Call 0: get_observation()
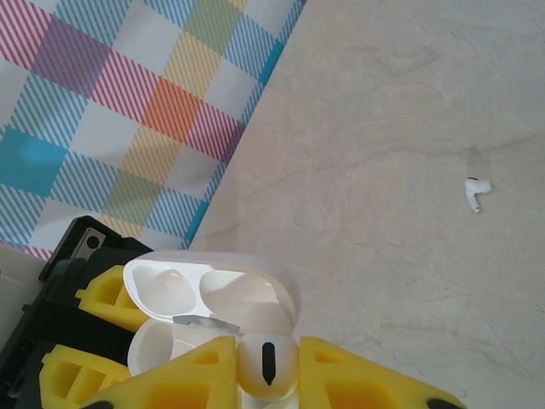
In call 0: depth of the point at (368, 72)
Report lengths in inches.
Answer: 20.7 in
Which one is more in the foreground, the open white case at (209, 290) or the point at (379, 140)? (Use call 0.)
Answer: the open white case at (209, 290)
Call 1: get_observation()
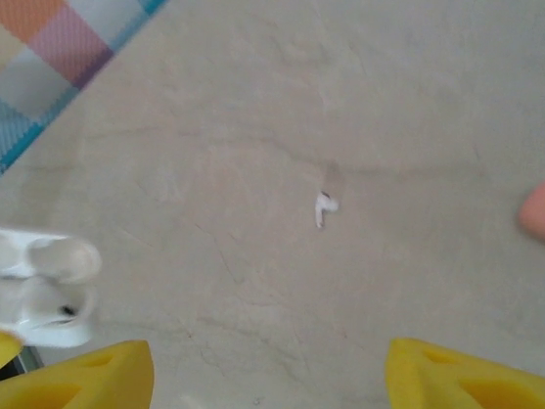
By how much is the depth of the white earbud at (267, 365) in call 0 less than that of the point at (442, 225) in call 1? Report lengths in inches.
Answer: 9.4 in
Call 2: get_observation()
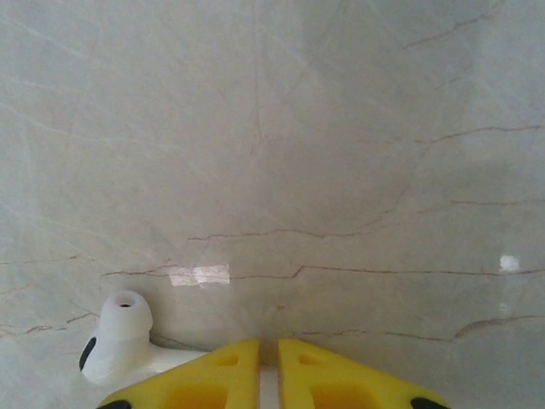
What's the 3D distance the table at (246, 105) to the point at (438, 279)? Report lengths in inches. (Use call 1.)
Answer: 11.0 in
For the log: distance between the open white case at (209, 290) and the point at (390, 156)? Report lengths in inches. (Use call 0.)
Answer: 15.5 in
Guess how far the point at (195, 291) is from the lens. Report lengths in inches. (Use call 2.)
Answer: 3.6 in
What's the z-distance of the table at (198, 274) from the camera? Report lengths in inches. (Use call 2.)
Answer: 3.5 in
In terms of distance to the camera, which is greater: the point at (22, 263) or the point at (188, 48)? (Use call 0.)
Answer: the point at (188, 48)
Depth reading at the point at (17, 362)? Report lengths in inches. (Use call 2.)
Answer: 4.7 in
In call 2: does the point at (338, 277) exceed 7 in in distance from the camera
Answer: no
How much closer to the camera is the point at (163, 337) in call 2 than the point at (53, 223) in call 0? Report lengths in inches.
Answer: 20.8 in
